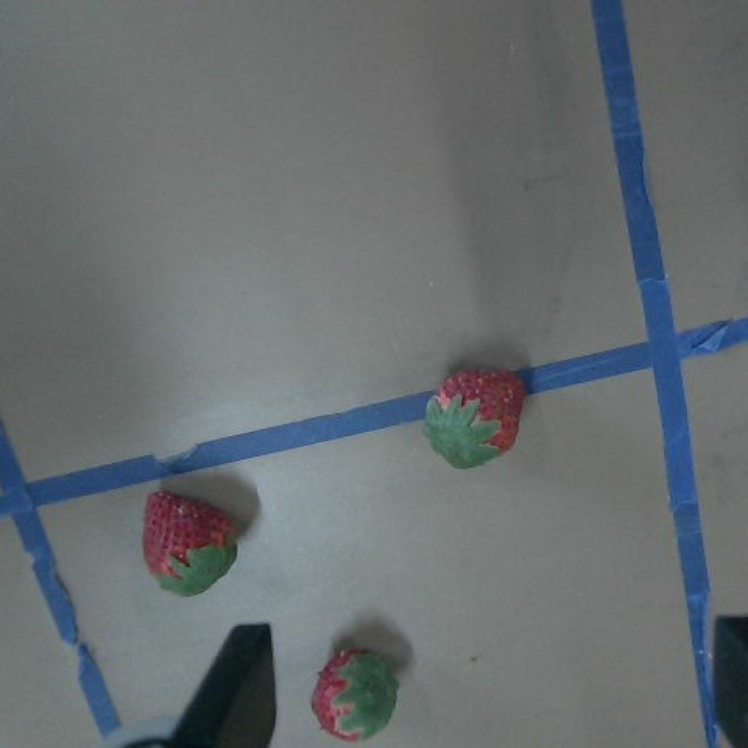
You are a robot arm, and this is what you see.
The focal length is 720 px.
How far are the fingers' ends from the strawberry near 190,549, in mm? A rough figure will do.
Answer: approx 125mm
